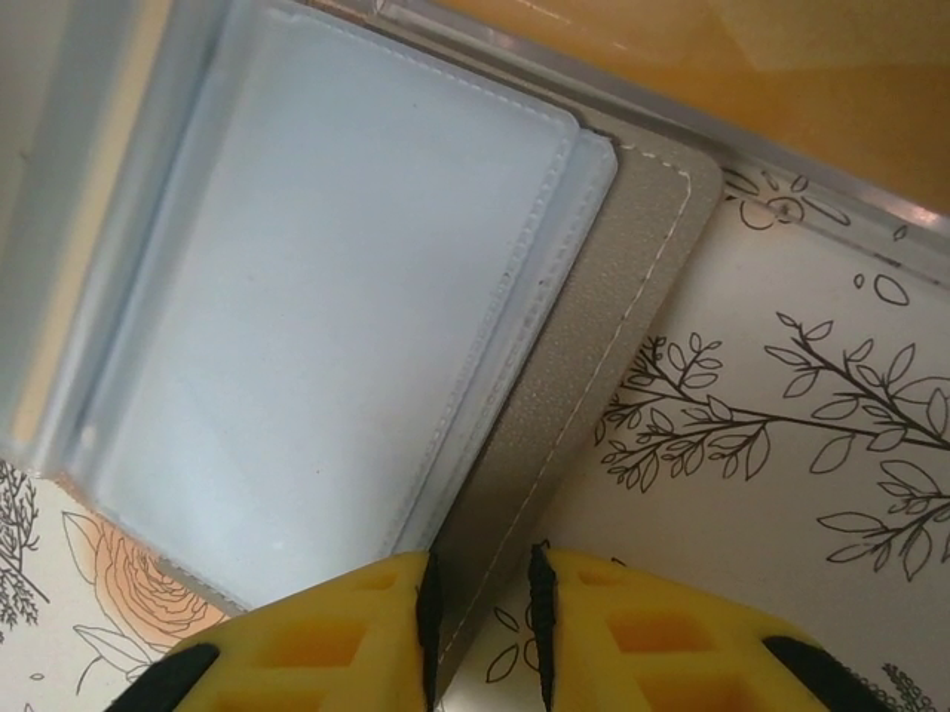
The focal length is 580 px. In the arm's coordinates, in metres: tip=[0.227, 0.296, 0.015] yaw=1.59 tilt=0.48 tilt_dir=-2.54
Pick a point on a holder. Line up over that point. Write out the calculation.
Holder: at (327, 327)
Spot straight below the gripper: (486, 576)
Gap right in the picture ≈ -0.022 m
Gap up in the picture ≈ 0.040 m
Picture right, in the arm's axes = (cos(yaw), sin(yaw)) = (cos(1.59), sin(1.59)) = (-0.019, 1.000)
Picture up, in the arm's axes = (-sin(yaw), cos(yaw)) = (-1.000, -0.019)
Move = gap right × picture right + gap up × picture up = -0.022 × (-0.019, 1.000) + 0.040 × (-1.000, -0.019) = (-0.040, -0.023) m
New position = tip + move = (0.227, 0.296) + (-0.040, -0.023) = (0.187, 0.273) m
Distance to move = √((-0.040)² + (-0.023)²) = 0.046 m
Lined up already (within 0.02 m)? 0.046 ≥ 0.02, so no
